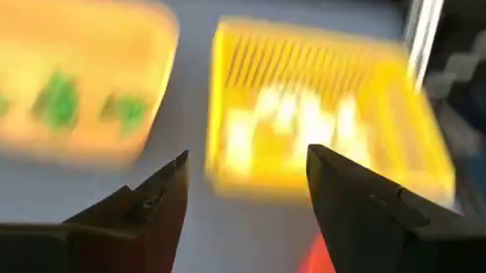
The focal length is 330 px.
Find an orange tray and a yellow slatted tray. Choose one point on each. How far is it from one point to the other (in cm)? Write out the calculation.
Orange tray: pixel (37, 80), depth ≈ 25.0 cm
Yellow slatted tray: pixel (319, 109), depth ≈ 28.1 cm
Difference in the image plane ≈ 22.8 cm
Depth difference = 28.1 - 25.0 = 3.1 cm
Total distance = √(difference in the image plane² + depth difference²) = √(22.8² + 3.1²) = 23.0 cm
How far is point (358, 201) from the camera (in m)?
0.074
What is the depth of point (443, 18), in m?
0.381
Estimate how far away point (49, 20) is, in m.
0.238
